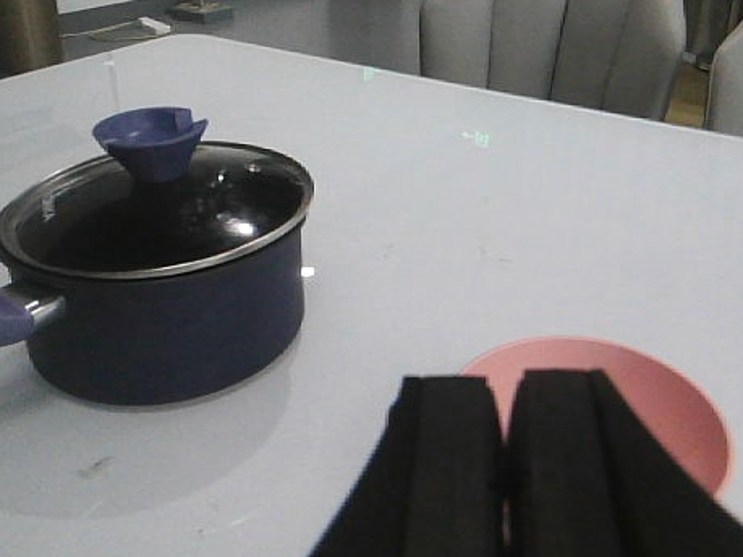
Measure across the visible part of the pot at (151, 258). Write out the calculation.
True size ≈ 17.9 cm
Edges: (16, 198), (297, 331)
Size in the image = √((297 − 16)² + (331 − 198)²) = 311 px
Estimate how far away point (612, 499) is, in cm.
8.8
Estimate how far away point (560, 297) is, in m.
0.577
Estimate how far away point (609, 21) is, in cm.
139.1
